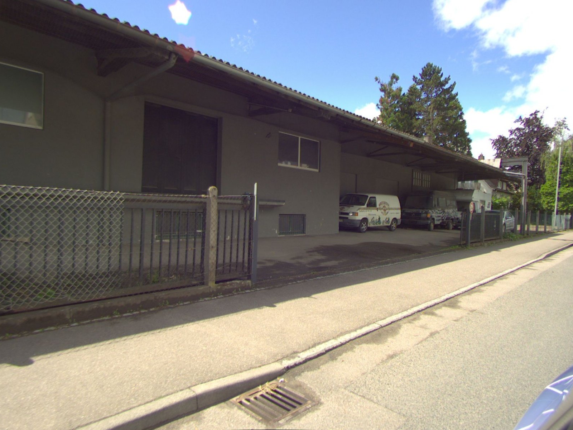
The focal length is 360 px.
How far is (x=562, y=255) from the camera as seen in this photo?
13.6 m

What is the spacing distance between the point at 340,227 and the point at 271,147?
7.17 meters

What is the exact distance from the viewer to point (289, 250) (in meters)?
9.89

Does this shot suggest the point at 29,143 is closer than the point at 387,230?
Yes

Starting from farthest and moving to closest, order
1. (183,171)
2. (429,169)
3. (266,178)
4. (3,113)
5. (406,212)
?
(429,169) → (406,212) → (266,178) → (183,171) → (3,113)

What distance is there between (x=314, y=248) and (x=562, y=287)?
5.69 meters

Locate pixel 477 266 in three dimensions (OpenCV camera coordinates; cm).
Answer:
(515, 133, 981)

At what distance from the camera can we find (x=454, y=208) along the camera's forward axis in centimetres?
2379

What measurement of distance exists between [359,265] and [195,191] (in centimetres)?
566

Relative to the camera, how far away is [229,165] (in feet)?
39.1

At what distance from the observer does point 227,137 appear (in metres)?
11.9

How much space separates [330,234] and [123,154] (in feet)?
29.1

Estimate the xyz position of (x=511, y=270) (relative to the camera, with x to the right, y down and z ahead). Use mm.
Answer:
(5969, 1412, 9708)

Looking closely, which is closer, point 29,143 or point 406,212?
point 29,143

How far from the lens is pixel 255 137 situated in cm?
1271

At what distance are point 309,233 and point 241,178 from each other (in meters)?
4.10

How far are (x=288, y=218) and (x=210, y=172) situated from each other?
391 cm

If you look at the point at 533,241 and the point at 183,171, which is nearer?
the point at 183,171

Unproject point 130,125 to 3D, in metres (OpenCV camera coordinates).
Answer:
(-4.24, -2.33, 9.49)

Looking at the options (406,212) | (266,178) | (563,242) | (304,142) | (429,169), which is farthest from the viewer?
(429,169)

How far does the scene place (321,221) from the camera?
1560cm

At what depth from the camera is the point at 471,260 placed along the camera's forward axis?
421 inches

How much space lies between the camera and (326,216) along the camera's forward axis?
1577 cm
